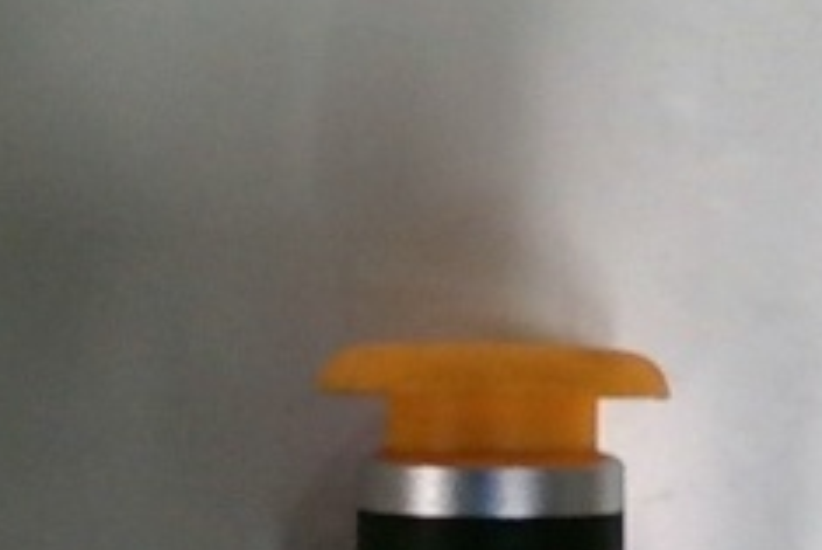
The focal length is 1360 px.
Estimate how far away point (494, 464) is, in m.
0.137
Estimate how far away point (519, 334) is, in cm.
17.8
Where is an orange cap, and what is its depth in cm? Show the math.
Pixel: (466, 401)
Edges: (493, 345), (493, 464)
Apparent size = 464 - 345 = 119 px
Actual size: about 1.3 cm
Depth = focal length * actual size / apparent size = 1360 * 1.3 / 119 = 14.9 cm
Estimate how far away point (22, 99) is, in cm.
17.6
